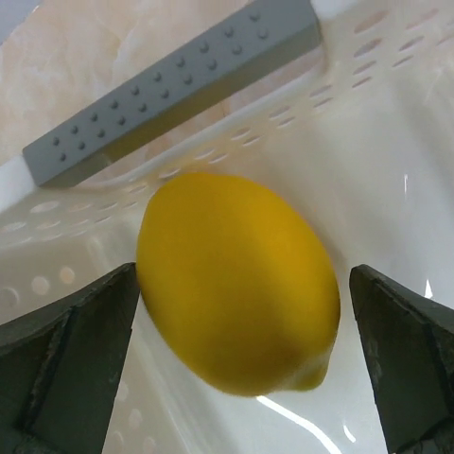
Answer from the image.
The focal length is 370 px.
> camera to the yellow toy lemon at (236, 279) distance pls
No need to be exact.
12 cm
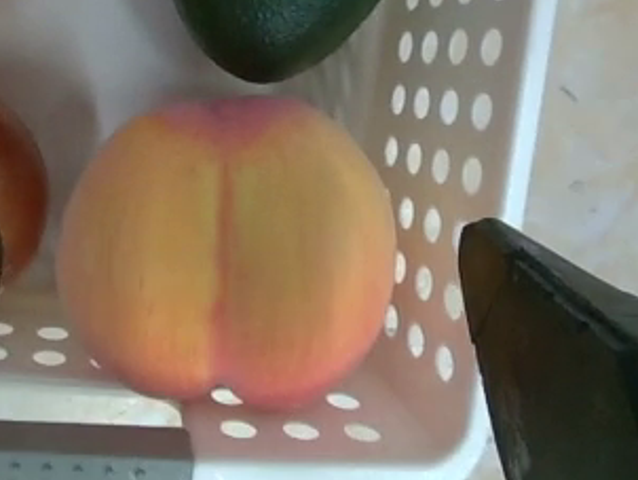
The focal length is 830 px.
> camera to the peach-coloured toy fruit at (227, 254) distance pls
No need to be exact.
17 cm
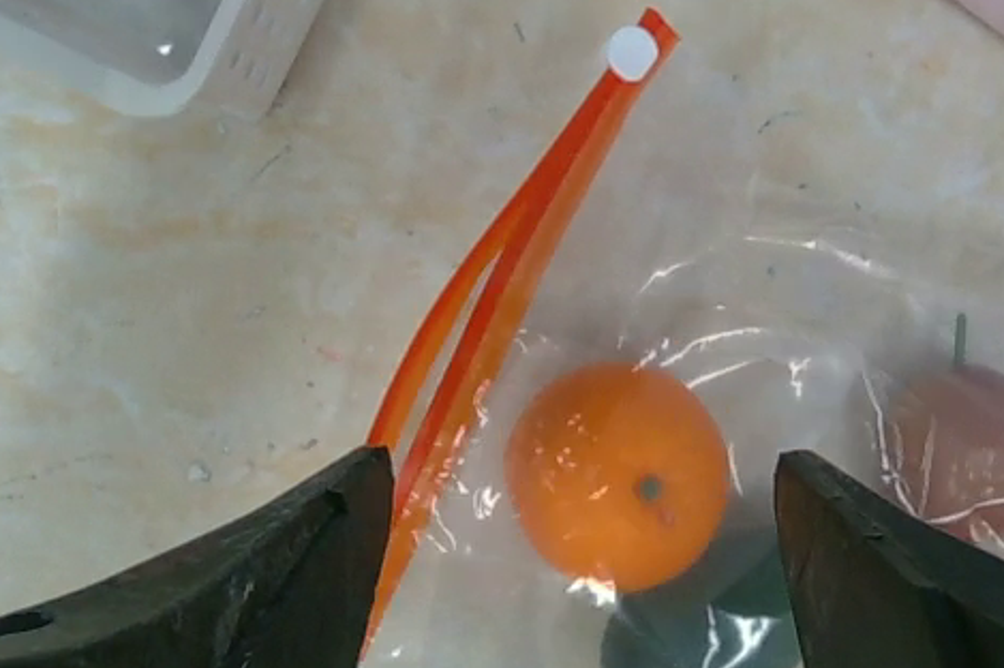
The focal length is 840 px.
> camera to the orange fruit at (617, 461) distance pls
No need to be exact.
26 cm
